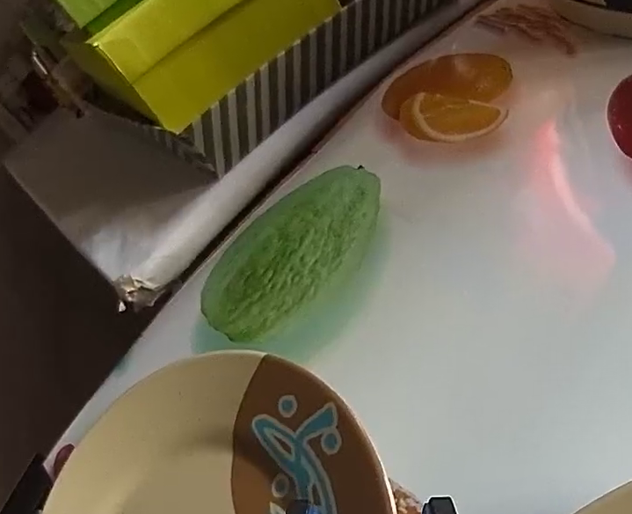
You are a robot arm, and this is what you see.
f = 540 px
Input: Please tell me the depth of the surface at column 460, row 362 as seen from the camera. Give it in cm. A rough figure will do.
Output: 15 cm
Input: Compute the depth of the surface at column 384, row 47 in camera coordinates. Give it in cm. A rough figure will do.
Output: 33 cm
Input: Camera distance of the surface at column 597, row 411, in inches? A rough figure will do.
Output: 5 in
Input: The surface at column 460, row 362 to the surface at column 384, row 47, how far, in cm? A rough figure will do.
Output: 24 cm
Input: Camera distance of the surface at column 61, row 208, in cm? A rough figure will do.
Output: 44 cm
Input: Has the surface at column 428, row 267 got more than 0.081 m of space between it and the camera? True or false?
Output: true
